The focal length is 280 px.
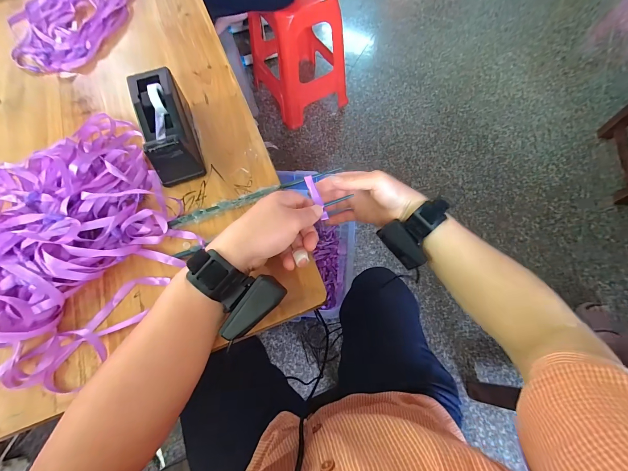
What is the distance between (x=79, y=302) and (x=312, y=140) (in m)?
1.21

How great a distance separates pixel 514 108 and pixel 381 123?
2.437ft

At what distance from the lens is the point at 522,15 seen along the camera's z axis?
1.82 metres

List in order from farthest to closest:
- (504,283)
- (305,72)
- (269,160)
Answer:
1. (305,72)
2. (269,160)
3. (504,283)

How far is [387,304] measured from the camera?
613 millimetres

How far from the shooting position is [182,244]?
1.139 feet

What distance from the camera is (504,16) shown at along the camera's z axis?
180.6 cm

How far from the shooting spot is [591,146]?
1386 millimetres

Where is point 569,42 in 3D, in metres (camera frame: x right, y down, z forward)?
(1.580, -1.196, 1.731)

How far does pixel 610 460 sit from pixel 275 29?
52.52 inches

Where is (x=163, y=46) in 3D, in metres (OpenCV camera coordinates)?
(-0.279, -0.350, 0.518)

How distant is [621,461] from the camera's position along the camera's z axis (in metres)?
0.17

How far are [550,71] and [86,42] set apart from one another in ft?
7.06

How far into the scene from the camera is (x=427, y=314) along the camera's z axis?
1028 mm

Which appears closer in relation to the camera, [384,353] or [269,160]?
[269,160]

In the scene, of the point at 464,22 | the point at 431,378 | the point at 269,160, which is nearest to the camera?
the point at 269,160

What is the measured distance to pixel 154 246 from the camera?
34.4 centimetres

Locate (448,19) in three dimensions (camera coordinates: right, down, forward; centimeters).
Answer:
(87.9, -141.7, 183.5)

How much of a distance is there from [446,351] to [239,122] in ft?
3.23

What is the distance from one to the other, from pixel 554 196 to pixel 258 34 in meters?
1.53

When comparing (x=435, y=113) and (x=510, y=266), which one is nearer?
(x=510, y=266)

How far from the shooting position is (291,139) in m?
1.39

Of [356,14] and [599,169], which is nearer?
[599,169]
